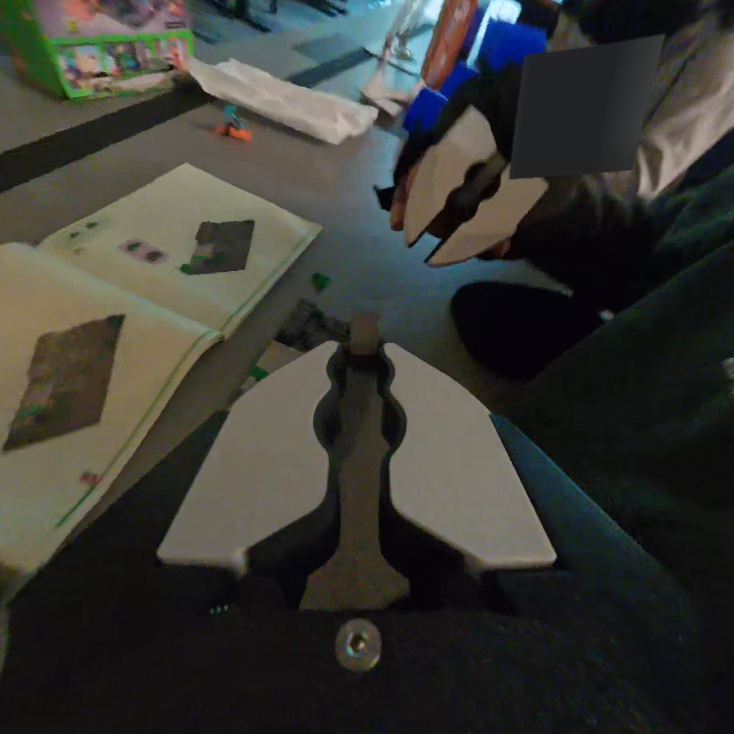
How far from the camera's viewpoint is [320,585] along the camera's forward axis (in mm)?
242

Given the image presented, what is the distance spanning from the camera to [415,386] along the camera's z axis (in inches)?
4.09

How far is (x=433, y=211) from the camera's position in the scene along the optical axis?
0.206 meters

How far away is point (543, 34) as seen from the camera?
49.20 inches

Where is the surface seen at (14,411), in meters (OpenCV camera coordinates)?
(-0.228, 0.029, 0.251)

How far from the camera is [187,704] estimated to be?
0.043 metres

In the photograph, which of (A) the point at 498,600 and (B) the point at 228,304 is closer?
(A) the point at 498,600

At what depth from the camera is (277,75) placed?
763 millimetres

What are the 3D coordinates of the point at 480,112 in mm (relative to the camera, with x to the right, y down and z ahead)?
(66, -147, 229)

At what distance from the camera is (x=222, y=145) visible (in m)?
0.503

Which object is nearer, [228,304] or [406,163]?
[406,163]

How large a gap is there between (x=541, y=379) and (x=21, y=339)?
1.332 ft

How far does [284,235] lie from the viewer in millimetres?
431

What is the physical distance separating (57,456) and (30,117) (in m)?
0.418

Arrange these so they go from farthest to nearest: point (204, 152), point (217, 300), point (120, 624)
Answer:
point (204, 152) → point (217, 300) → point (120, 624)

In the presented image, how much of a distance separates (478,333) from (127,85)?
0.537 metres

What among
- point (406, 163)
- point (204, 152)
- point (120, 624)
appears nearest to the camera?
point (120, 624)

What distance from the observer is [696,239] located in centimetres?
33.3

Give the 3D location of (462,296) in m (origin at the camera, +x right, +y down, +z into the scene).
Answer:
(0.106, -0.078, 0.436)

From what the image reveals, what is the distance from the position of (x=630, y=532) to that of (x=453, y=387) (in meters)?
0.187

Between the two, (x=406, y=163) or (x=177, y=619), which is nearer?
(x=177, y=619)

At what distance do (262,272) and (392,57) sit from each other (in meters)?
0.980

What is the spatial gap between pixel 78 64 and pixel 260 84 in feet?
0.834
